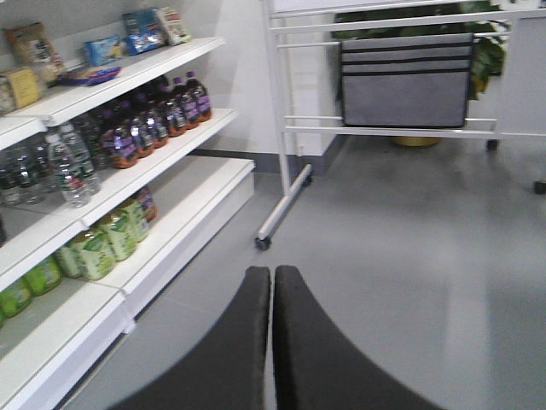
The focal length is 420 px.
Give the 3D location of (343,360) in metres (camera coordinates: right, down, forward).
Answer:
(0.012, 0.029, 0.073)

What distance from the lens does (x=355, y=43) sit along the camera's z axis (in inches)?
53.83

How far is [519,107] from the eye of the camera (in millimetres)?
1292

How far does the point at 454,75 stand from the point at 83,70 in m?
1.143

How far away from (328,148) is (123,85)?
1.140 meters

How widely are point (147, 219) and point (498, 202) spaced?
1394mm

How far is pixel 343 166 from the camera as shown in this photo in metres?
2.177

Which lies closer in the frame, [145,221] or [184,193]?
[145,221]

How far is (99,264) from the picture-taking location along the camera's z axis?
52.47 inches

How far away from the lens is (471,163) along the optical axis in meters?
2.029

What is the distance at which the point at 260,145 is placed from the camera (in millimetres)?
2155

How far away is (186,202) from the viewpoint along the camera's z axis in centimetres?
171.7

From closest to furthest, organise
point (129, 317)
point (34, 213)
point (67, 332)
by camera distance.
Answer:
point (67, 332) → point (34, 213) → point (129, 317)

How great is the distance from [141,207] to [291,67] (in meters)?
0.894

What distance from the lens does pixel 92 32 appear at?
5.185 ft

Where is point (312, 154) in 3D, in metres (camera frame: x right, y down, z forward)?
(0.204, -0.184, 2.074)

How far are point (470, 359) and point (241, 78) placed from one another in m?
1.478

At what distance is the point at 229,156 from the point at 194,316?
1065mm

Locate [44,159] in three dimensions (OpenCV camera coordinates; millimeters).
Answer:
(-716, -102, 1349)

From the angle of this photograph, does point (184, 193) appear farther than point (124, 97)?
Yes

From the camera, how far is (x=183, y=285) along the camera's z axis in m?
1.520

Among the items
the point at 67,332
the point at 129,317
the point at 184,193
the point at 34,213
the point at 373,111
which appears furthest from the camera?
the point at 184,193

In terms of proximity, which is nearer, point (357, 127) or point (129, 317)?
point (129, 317)
